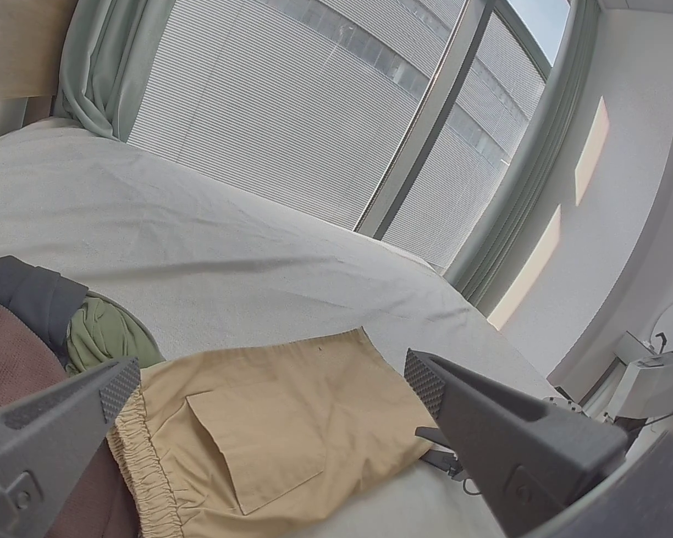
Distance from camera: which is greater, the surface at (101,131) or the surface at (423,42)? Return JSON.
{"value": "surface at (423,42)"}
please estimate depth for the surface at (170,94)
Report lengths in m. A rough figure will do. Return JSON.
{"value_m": 0.86}
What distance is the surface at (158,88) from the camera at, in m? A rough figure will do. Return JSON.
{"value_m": 0.82}
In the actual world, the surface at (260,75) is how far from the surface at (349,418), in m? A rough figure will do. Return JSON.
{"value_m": 1.21}
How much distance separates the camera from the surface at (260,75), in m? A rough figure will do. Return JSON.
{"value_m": 0.98}
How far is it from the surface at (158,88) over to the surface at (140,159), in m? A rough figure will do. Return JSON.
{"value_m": 0.36}
